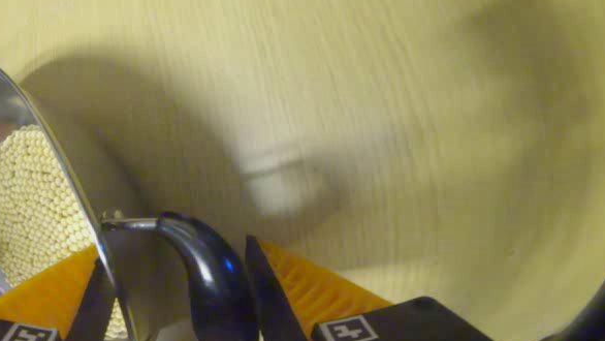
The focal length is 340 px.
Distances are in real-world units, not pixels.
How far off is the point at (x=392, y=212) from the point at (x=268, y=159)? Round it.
About 0.07 m.
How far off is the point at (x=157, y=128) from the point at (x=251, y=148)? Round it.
About 0.06 m.
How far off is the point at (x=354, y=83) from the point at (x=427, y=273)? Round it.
About 0.11 m.
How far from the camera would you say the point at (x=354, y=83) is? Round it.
About 0.15 m.
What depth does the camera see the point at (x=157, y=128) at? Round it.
About 0.17 m.
